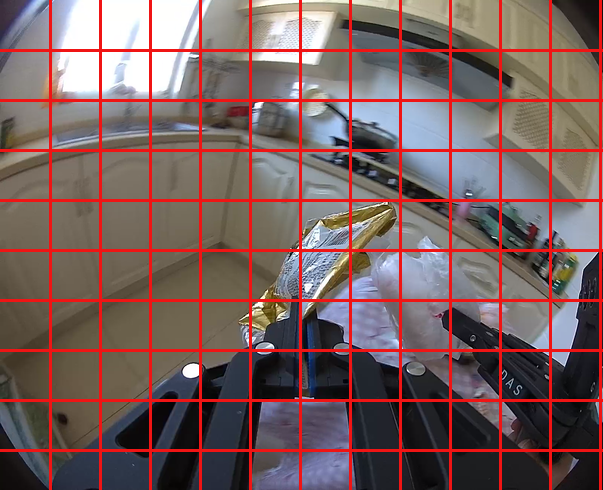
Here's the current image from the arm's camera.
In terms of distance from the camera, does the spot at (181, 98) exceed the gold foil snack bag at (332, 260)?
Yes.
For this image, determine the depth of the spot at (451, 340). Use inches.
6.9 inches.
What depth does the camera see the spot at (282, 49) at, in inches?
43.7 inches.
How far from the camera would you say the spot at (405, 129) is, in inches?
48.9 inches.
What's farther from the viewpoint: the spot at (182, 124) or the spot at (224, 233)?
The spot at (224, 233).
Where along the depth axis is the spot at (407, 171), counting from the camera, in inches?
52.1 inches.
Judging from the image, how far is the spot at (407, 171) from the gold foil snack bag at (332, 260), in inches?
57.4 inches.
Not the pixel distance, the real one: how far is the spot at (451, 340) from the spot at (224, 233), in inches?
57.0 inches.
